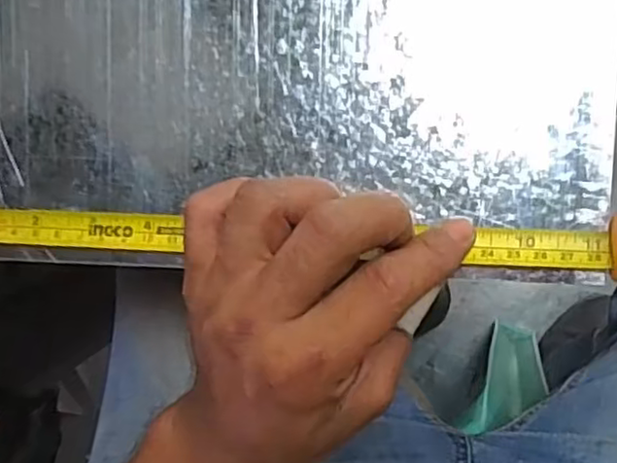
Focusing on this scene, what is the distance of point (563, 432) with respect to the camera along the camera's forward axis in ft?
1.388

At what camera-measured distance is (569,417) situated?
42.9 centimetres

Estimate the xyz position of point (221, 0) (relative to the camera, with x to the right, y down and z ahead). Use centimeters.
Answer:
(-3.4, -9.3, 26.9)

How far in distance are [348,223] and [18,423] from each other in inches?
38.58

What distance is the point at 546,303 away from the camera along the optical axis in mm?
878

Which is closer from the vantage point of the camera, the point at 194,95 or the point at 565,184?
the point at 565,184

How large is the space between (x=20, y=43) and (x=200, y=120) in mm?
87

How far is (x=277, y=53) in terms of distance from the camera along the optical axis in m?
0.265

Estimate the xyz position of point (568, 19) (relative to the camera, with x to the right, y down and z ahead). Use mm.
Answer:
(98, -79, 237)

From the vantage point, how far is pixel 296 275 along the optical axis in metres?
0.214

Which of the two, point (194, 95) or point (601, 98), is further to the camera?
point (194, 95)

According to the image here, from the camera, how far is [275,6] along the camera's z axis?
26.4 centimetres

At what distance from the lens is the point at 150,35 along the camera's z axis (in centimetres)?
27.6

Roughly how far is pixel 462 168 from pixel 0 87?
200 mm

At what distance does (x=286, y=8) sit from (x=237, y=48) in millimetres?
25

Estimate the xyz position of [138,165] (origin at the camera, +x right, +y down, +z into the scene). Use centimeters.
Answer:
(-7.0, -2.7, 28.0)

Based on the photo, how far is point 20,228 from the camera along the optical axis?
29.2cm

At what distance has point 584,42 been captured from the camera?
236mm

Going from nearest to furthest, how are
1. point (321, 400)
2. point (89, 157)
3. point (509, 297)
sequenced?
point (321, 400) → point (89, 157) → point (509, 297)

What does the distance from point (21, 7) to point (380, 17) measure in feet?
0.500

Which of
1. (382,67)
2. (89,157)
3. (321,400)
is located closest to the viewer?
(321,400)

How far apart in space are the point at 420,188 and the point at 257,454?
120mm

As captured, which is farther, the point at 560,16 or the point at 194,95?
the point at 194,95
